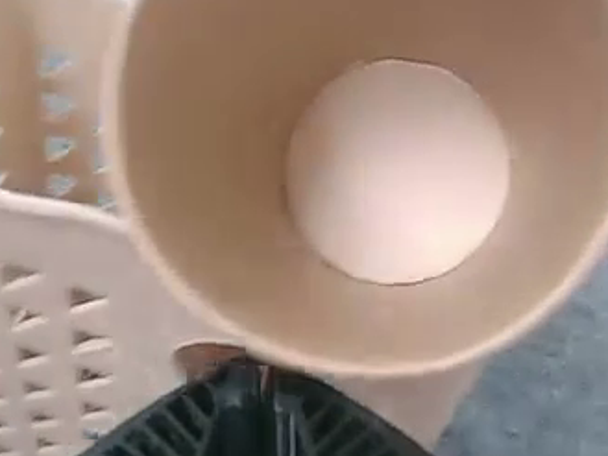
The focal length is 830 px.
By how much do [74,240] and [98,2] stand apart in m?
0.08

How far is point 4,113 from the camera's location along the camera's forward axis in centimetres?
24.4

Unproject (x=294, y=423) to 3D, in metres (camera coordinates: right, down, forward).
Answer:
(-0.001, 0.027, 0.115)

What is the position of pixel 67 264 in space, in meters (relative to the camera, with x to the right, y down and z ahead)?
(-0.051, 0.008, 0.180)

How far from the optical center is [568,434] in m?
0.31

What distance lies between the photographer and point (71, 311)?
194 mm

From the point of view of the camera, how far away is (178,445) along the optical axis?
4.25 inches

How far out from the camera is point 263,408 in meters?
0.12

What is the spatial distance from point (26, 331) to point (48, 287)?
24mm

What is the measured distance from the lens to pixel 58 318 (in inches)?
7.79

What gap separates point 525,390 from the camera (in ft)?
1.05

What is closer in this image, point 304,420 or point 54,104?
point 304,420

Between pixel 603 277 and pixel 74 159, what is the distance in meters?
0.23

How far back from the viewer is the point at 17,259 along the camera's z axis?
185 millimetres

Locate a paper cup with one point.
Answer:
(398, 170)
